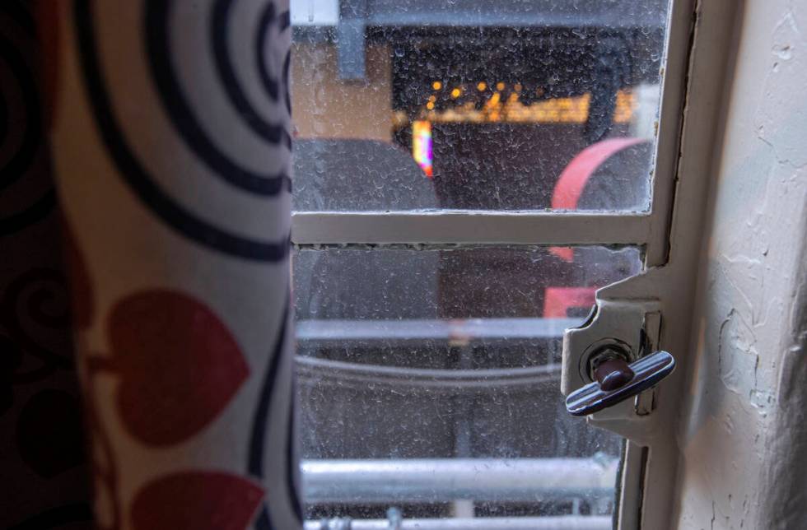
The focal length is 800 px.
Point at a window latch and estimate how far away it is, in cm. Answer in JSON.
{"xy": [618, 378], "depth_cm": 48.0}
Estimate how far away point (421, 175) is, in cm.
55.6
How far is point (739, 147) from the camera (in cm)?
49.1
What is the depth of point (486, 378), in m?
0.591
